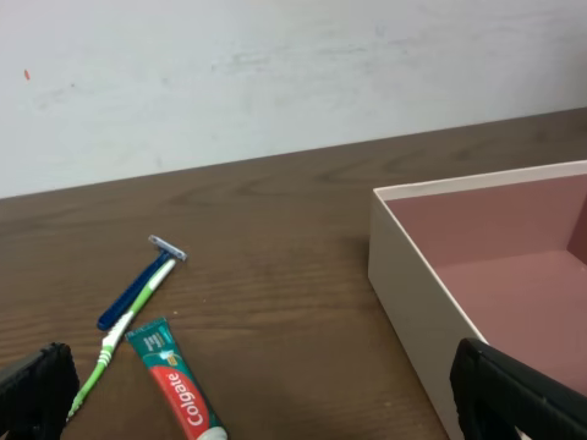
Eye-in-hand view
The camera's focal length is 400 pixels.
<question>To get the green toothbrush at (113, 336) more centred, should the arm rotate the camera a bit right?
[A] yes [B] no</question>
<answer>B</answer>
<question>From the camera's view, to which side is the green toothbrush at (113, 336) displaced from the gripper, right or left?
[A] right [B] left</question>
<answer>B</answer>
